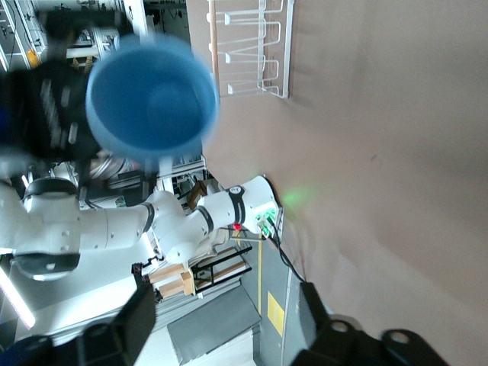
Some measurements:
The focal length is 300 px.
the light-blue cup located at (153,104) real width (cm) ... 10.0
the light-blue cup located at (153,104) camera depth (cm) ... 25.5
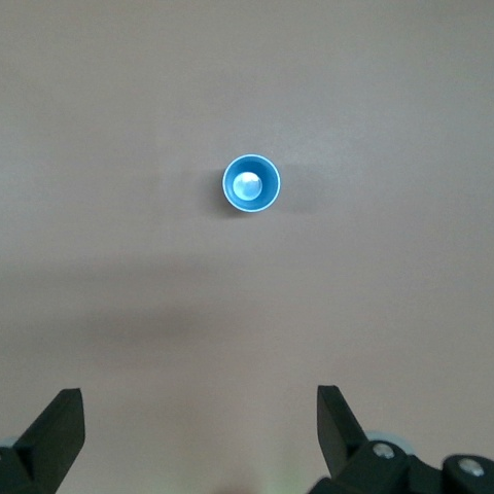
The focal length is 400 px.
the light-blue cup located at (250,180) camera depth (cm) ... 62.6
